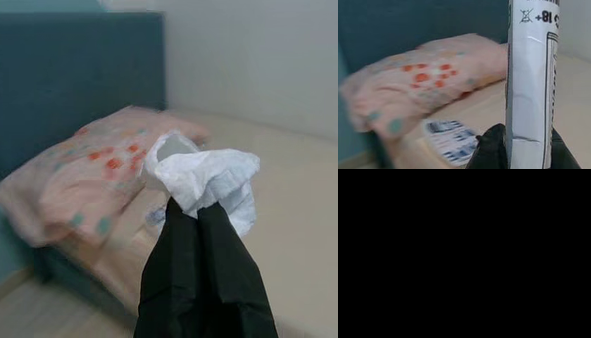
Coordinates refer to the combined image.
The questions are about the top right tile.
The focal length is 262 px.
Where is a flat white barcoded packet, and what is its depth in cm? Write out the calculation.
Position in the image: (533, 79)
Endpoints: (506, 104), (553, 105)
Size in pixels = sqrt((553 - 506)^2 + (105 - 104)^2) = 47 px
Physical size ≈ 1.3 cm
Depth = focal length * physical size / size in pixels = 262 * 1.3 / 47 = 7.2 cm
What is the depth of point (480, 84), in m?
0.94
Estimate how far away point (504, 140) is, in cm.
7.6
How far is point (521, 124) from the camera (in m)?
0.07
